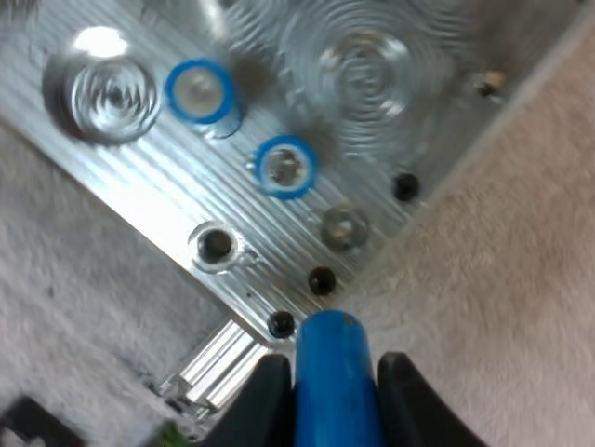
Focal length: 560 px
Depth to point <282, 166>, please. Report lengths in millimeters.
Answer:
Depth: 201mm.
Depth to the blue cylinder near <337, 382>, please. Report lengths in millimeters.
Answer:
Depth: 94mm.
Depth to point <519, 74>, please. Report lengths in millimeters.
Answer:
Depth: 208mm.
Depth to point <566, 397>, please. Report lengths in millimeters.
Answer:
Depth: 282mm.
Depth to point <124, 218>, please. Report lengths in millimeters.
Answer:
Depth: 202mm.
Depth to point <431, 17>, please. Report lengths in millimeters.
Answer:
Depth: 204mm.
